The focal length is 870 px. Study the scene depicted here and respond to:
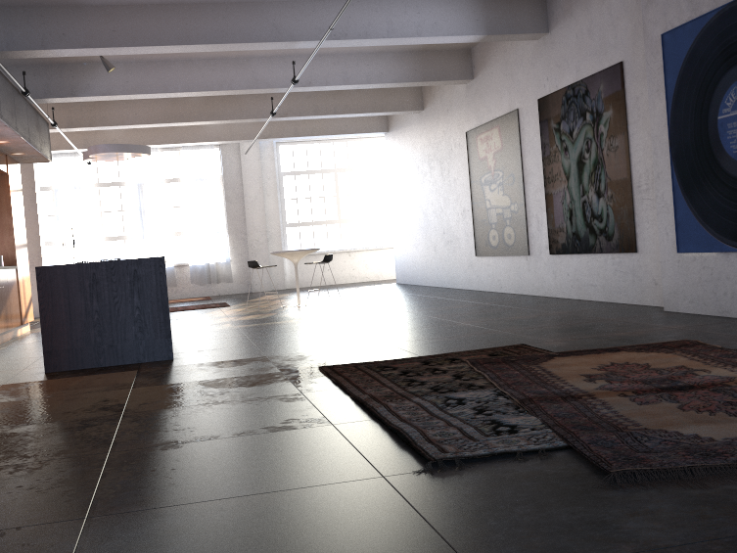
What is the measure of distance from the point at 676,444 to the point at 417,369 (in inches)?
107

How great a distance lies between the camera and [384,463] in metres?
3.55

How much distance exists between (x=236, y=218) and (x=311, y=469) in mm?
18561

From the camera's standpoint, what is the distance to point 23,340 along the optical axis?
472 inches

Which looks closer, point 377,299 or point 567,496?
point 567,496

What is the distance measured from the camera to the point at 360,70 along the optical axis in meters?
13.7

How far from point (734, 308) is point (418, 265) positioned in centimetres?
1083

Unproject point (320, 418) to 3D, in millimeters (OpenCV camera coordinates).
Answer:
(-255, 755, 4616)

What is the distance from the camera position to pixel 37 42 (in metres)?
9.91

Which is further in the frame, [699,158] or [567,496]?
[699,158]

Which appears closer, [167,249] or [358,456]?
[358,456]

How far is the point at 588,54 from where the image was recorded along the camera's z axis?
1029cm

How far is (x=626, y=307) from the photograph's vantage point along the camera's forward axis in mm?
9440

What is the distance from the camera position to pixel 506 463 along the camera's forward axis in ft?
11.2

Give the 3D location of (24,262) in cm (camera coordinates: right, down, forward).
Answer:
(-541, -22, 1358)

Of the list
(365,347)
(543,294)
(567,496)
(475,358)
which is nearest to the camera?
(567,496)

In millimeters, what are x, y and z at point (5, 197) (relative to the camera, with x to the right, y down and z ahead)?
(-5414, -1182, 12831)

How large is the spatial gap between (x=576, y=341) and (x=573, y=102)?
4.74m

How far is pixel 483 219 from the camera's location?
1424cm

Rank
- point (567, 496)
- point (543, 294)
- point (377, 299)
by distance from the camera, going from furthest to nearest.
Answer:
point (377, 299)
point (543, 294)
point (567, 496)

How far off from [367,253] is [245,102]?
7351mm

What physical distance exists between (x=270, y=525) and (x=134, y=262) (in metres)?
5.47

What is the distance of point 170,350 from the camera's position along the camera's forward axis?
8.02 metres
